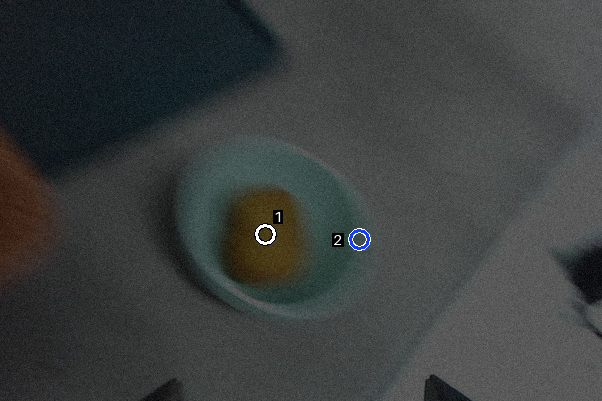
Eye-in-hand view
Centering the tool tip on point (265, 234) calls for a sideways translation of 2.6 cm left.
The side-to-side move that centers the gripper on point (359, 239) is 3.5 cm right.
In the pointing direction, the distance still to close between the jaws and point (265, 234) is 19.9 cm.
